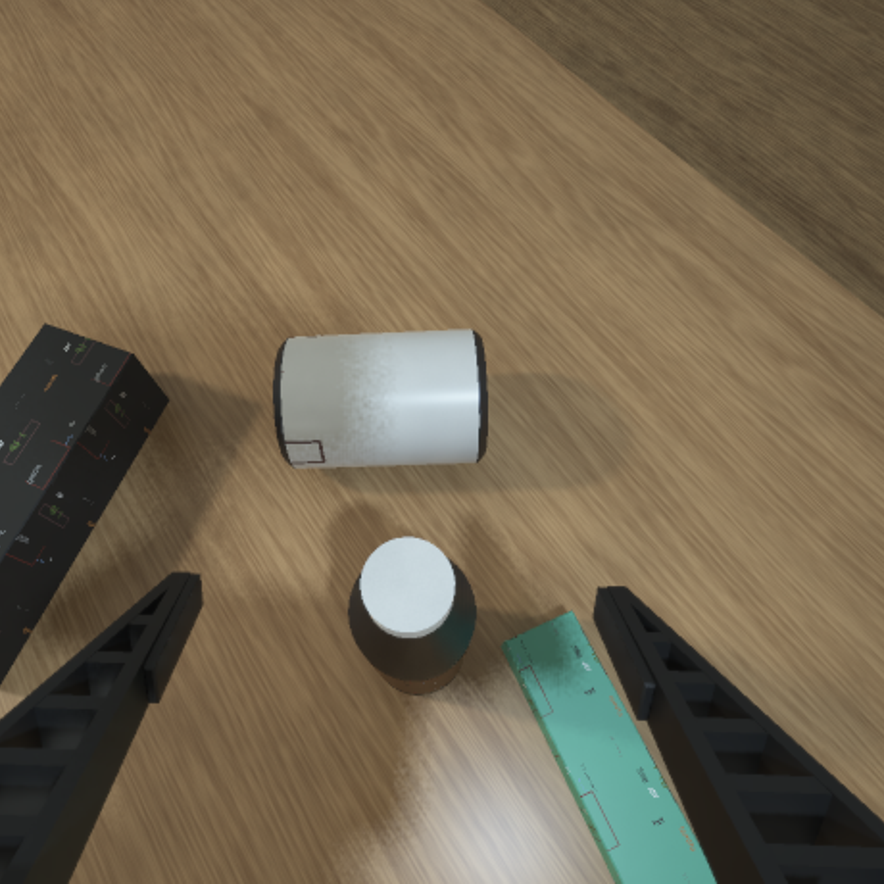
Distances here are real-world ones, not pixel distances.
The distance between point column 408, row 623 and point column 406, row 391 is 6.0 inches.
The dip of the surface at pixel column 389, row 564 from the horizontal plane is 0 deg.
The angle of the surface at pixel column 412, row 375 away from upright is 81 deg.
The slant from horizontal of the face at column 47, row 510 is 89 deg.
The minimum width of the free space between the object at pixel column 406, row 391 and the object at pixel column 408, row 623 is 2.6 inches.
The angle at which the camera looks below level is 66 deg.
